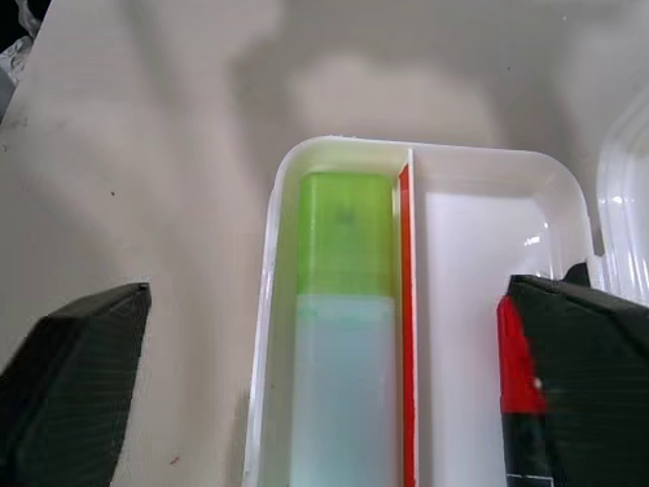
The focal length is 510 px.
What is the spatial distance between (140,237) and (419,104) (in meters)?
0.12

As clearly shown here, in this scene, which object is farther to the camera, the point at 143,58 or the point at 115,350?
the point at 143,58

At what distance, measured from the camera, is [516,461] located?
139 millimetres

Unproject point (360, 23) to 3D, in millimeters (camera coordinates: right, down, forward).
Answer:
(15, -90, 213)

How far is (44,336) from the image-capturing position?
0.07m

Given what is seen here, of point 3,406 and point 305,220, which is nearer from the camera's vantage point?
point 3,406

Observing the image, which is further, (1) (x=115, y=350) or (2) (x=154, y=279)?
(2) (x=154, y=279)

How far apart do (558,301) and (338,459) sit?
8.8 cm

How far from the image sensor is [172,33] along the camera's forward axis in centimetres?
20.4

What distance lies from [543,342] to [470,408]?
0.07 m

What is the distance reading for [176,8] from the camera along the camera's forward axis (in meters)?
0.21

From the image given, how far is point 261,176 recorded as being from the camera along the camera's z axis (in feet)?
0.60

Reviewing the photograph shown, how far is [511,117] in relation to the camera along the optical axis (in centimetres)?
20.1

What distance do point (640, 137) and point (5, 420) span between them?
213mm

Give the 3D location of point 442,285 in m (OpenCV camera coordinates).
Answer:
(0.038, 0.014, 0.170)

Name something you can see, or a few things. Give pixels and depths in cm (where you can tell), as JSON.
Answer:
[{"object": "red marker", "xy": [531, 447]}, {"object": "case", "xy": [266, 372], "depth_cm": 16.1}, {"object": "green marker", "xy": [342, 372], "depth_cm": 15.7}]

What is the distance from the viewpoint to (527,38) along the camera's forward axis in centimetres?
21.7

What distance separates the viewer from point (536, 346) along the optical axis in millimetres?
95
